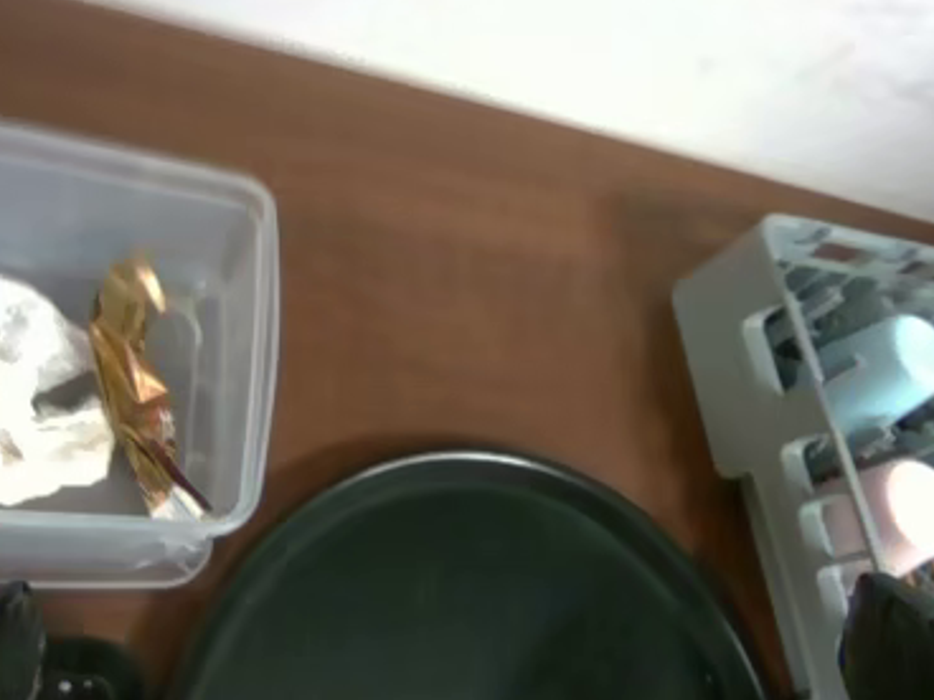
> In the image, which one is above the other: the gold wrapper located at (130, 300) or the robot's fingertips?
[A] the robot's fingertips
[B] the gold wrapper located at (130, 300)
[B] the gold wrapper located at (130, 300)
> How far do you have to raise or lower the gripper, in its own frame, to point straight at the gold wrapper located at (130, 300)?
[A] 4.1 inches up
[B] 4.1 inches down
[B] 4.1 inches down
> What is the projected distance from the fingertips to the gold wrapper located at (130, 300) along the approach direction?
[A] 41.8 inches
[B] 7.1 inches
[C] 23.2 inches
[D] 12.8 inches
[D] 12.8 inches
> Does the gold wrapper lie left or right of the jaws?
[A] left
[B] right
[A] left
